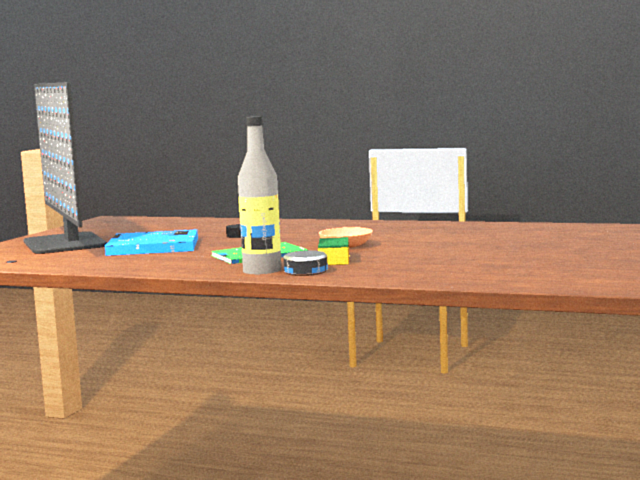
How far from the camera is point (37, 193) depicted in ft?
11.148

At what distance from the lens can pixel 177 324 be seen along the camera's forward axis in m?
4.821

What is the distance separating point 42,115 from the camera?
2440mm

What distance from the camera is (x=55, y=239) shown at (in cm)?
237.4

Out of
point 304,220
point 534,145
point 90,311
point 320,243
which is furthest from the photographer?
point 90,311

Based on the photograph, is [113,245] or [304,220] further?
[304,220]

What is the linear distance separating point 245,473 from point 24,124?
3.326m

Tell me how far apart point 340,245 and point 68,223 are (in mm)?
743

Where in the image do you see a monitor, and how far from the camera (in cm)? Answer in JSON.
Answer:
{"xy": [60, 171], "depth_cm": 227.0}

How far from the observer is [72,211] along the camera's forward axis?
7.128 feet

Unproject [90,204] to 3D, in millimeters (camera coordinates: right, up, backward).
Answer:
(-1300, 201, -5566)

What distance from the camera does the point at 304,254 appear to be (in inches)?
74.61

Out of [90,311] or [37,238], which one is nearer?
[37,238]

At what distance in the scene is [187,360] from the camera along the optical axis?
4196 mm

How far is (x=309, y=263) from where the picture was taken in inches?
73.18

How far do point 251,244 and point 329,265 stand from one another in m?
0.169

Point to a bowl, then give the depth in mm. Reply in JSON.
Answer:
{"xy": [355, 234], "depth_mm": 2211}

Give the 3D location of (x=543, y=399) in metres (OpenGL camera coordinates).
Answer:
(0.800, -0.571, -3.515)

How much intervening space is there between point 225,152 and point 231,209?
30.6 centimetres
